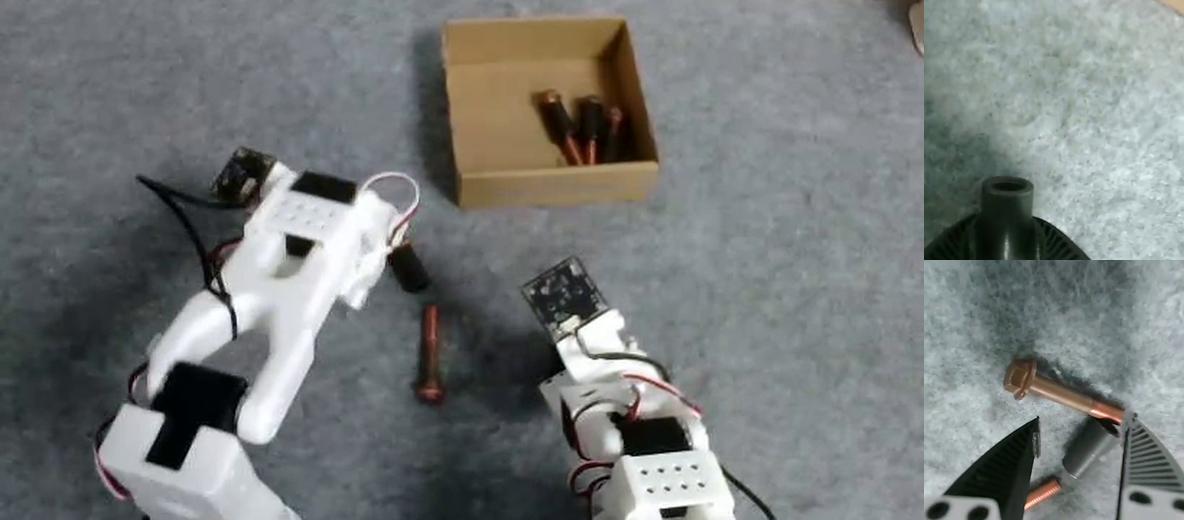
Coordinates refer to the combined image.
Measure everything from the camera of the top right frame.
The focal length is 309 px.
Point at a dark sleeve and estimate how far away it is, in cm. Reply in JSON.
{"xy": [1007, 206], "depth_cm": 10.2}
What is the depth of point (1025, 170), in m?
0.13
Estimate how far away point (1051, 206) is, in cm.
13.3
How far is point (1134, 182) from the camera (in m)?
0.14
